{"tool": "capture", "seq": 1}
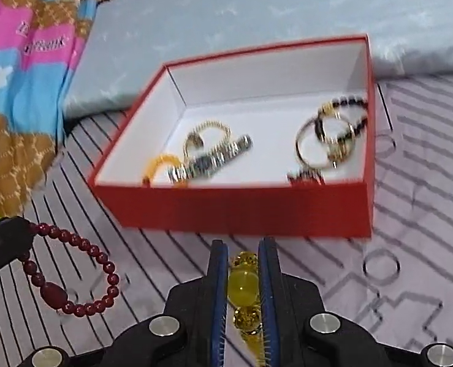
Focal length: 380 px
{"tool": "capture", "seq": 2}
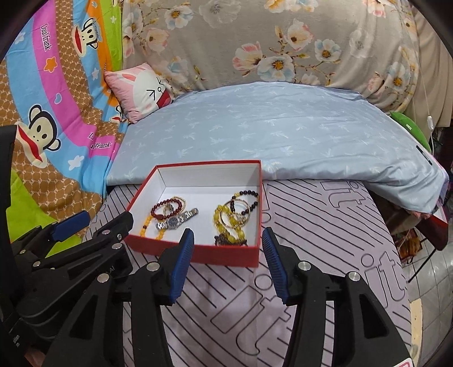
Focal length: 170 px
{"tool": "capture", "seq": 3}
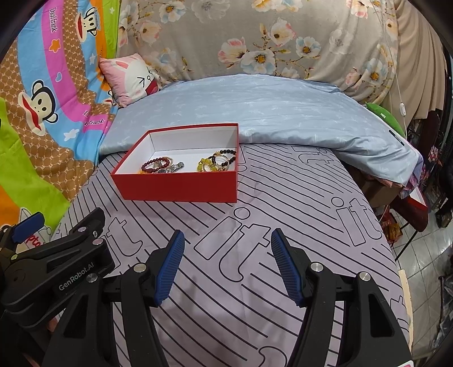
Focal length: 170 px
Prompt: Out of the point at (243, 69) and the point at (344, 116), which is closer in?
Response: point at (344, 116)

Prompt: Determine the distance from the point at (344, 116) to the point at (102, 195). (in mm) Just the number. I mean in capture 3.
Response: 865

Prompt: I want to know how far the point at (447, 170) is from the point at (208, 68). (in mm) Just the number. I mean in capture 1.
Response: 268

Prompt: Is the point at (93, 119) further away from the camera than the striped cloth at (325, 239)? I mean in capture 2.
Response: yes

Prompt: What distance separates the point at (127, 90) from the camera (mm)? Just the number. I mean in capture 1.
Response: 475

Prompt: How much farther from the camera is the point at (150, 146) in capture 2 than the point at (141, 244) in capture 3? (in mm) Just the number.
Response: 271

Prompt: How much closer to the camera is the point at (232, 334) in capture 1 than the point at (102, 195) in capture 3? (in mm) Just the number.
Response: 74

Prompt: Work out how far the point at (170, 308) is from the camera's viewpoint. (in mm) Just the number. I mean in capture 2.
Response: 202

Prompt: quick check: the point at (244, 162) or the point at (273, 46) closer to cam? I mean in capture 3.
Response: point at (244, 162)

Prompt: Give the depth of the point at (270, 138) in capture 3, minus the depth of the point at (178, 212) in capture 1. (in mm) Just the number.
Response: 112

